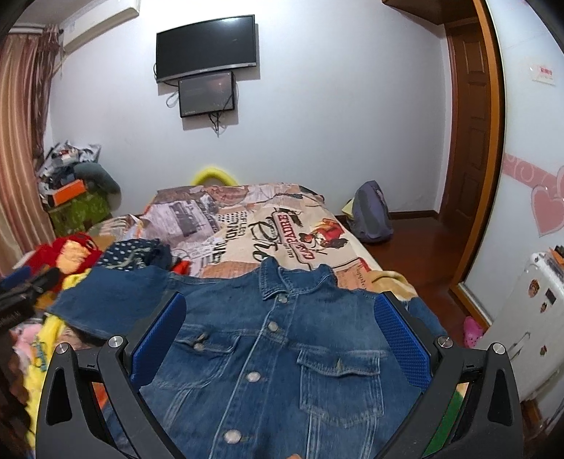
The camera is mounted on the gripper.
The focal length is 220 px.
1. Distance of the blue denim jacket near column 278, row 354 relative to the spot at column 133, row 179 in centimetres? Leave out the unit.
178.9
2. Of the blue denim jacket near column 278, row 354 and the backpack near column 370, row 216, which has the smaller depth?
blue denim jacket
3. Identify whichever of the spot at column 469, row 214 and the spot at column 203, row 327 lies farther from the camera.
spot at column 469, row 214
4. Where along the depth axis is the dotted dark garment near column 136, row 256, counting from the camera in centimetres? Leave out the unit.
46.0
5. Taking depth into account, what's the distance between the spot at column 418, row 258 and the dotted dark garment near column 136, row 256 in centimetres? Leave out the unit.
164.0
6. Can you tell how much farther the camera is from the printed cover near column 271, row 227 than from the spot at column 145, row 262 in centimetres? Leave out the unit.
27.1
